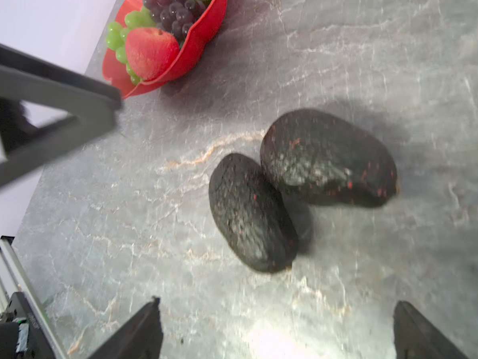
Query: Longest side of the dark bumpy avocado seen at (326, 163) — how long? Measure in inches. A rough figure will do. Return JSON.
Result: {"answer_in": 3}
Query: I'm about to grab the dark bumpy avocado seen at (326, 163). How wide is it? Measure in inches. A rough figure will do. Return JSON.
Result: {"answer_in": 2}
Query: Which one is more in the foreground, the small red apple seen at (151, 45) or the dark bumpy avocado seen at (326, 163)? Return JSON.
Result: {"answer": "dark bumpy avocado"}
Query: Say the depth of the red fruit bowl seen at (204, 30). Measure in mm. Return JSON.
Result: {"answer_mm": 299}
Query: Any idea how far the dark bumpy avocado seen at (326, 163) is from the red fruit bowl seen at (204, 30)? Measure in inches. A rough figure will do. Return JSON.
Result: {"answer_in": 9}
